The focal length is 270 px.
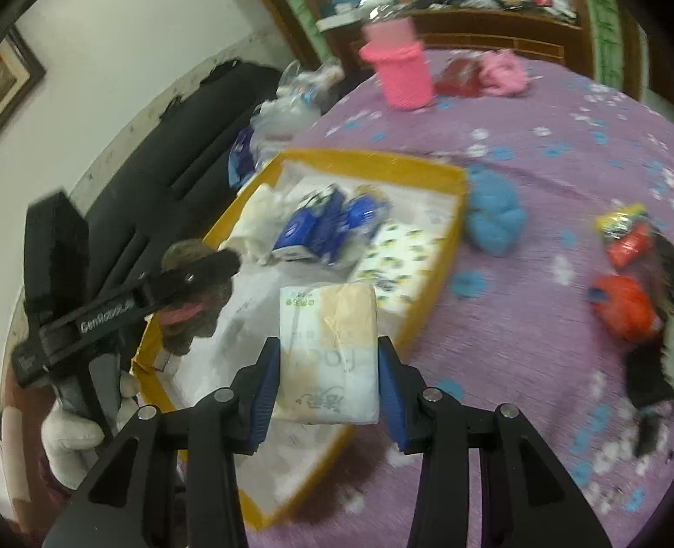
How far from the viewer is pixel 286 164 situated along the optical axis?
12.44 inches

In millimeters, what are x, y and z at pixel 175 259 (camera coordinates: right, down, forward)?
(-104, -9, 149)

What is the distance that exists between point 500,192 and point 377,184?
129 millimetres

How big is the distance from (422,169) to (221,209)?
38.09 inches

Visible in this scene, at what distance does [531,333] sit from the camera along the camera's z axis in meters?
0.15

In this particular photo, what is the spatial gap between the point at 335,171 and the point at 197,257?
195mm

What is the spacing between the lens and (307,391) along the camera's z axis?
3.95 inches

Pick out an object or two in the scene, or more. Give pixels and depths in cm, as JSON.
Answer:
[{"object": "patterned pack", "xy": [401, 255], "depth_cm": 18.9}, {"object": "purple flowered cloth", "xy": [536, 186], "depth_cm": 19.7}, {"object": "soft tissue pack", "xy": [330, 346], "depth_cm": 10.4}, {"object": "pink cup", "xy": [401, 73], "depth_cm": 28.7}]

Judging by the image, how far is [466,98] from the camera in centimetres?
30.5

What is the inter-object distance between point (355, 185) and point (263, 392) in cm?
23.9

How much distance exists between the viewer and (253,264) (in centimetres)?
26.6

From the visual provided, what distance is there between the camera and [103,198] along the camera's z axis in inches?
29.51

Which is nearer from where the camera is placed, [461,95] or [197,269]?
[197,269]

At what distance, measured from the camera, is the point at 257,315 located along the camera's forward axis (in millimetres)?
235

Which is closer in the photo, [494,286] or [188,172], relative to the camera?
[494,286]

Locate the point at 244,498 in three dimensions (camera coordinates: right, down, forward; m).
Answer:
(-0.071, 0.177, 0.146)

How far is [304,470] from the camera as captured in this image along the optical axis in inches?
6.05

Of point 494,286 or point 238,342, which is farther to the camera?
point 238,342
